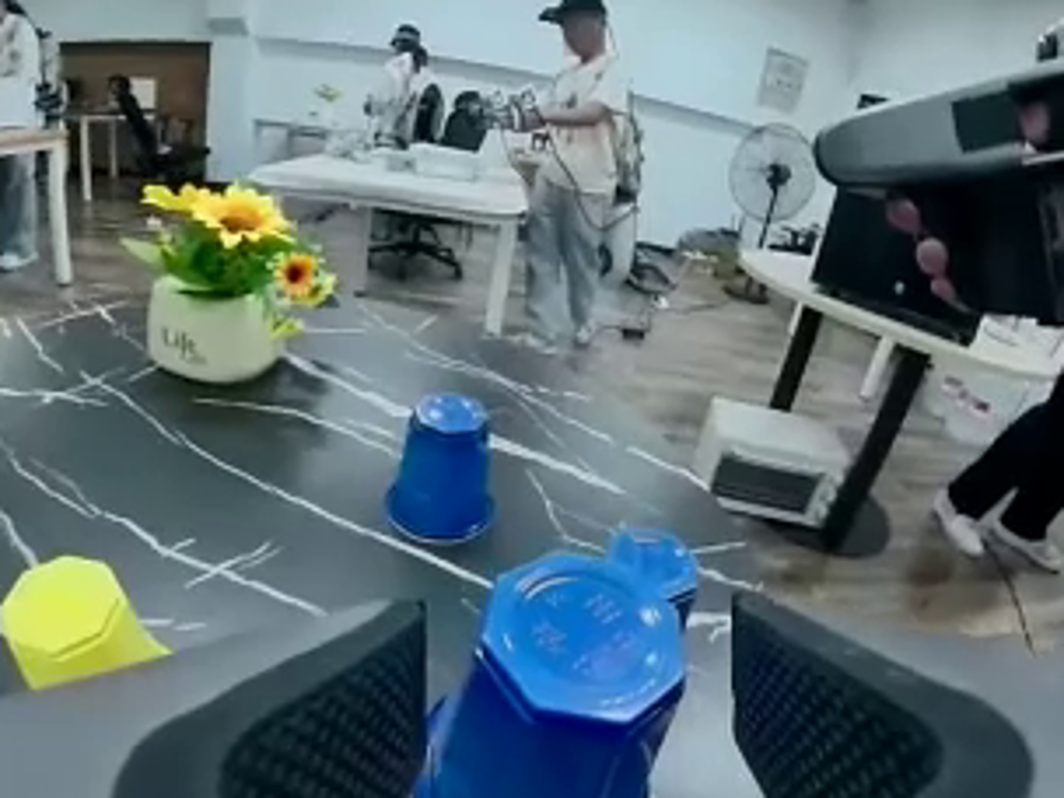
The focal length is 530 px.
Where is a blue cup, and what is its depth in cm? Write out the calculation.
Location: (442, 495)
Edge pixels: (400, 470), (488, 470)
Apparent size = 488 - 400 = 88 px
Real size ≈ 5.6 cm
Distance from the camera = focal length × real size / apparent size = 530 × 5.6 / 88 = 33.7 cm
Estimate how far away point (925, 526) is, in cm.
174.9
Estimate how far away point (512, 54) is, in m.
4.50
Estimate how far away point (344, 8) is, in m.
4.11
